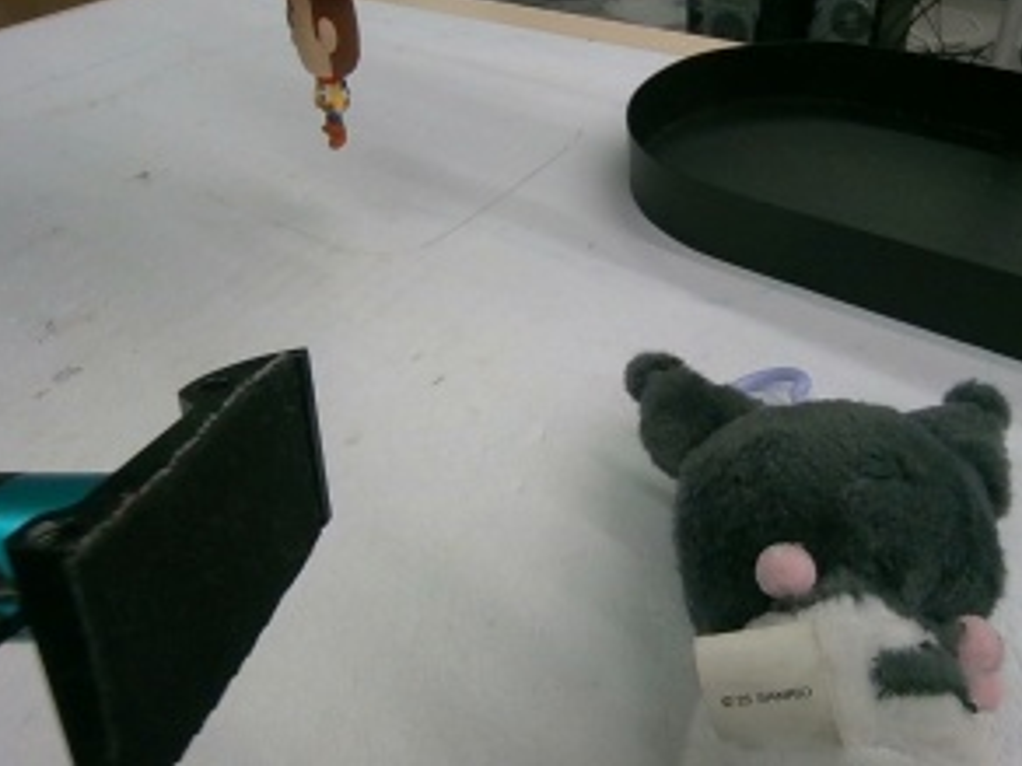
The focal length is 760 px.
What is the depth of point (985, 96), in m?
0.337
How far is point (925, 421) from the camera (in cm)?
17.8
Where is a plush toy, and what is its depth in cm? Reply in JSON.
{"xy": [841, 501], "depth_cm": 13.4}
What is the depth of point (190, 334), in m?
0.266
